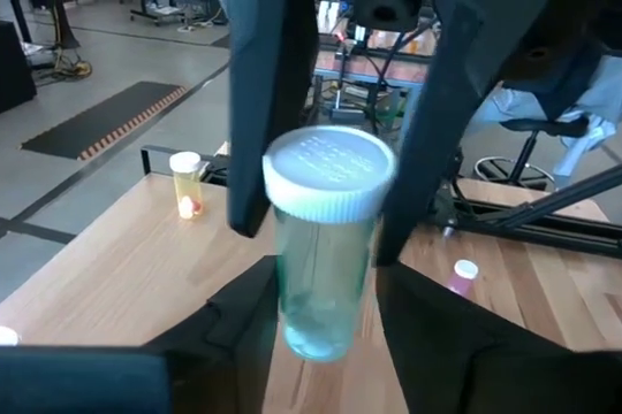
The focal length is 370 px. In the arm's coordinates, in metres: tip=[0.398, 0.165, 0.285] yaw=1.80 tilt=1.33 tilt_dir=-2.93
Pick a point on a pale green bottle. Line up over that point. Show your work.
Pale green bottle: at (326, 240)
Spot straight below the gripper: (335, 275)
Error right in the picture ~ -0.007 m
Error up in the picture ~ -0.015 m, ignoring height (the point only appears above the landing spot because of the viewpoint)
Picture right, in the arm's axes = (cos(yaw), sin(yaw)) = (cos(1.80), sin(1.80)) = (-0.227, 0.974)
Picture up, in the arm's axes = (-sin(yaw), cos(yaw)) = (-0.974, -0.227)
Move = error right * picture right + error up * picture up = -0.007 * (-0.227, 0.974) + (-0.015) * (-0.974, -0.227) = (0.016, -0.003) m
New position = tip + move = (0.398, 0.165) + (0.016, -0.003) = (0.414, 0.162) m
Distance to move = sqrt(0.016**2 + (-0.003)**2) = 0.016 m
Lined up before the move (within 0.02 m)? 0.016 < 0.02, so yes
